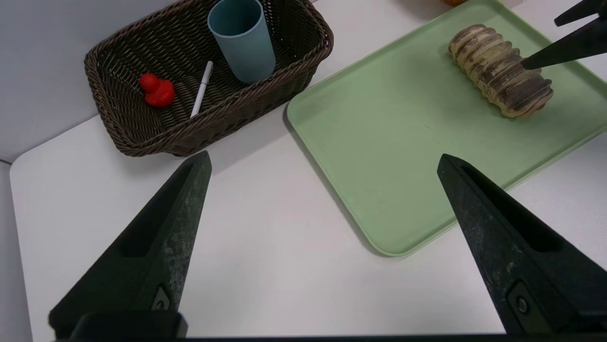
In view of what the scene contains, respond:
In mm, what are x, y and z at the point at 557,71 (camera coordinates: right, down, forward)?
(356, -142, 424)

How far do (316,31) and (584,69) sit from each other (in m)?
0.366

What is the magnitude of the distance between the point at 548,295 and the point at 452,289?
31.4 centimetres

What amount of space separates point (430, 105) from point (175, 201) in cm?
41.7

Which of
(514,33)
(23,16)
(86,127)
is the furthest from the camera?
(86,127)

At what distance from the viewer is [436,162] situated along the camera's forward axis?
399 millimetres

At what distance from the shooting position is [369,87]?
0.458m

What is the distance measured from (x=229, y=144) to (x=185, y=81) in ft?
0.457

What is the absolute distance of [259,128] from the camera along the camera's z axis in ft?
1.516

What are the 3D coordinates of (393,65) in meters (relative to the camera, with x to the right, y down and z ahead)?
(0.139, -0.163, 0.466)

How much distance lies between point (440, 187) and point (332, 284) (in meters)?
0.180

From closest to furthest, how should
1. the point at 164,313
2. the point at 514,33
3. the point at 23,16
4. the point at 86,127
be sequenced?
1. the point at 164,313
2. the point at 23,16
3. the point at 514,33
4. the point at 86,127

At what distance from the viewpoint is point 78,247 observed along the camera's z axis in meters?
0.429

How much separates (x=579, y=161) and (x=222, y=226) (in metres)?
0.460

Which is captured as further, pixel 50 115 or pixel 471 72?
pixel 50 115

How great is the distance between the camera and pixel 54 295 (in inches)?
16.00

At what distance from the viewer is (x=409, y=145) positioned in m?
0.413

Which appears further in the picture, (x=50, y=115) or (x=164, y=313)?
(x=50, y=115)

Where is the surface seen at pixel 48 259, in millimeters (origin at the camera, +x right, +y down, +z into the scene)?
(-361, 122, 429)

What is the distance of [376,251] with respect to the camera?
0.370m

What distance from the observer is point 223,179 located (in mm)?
438

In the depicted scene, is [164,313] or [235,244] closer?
[164,313]

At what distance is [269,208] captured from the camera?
411mm
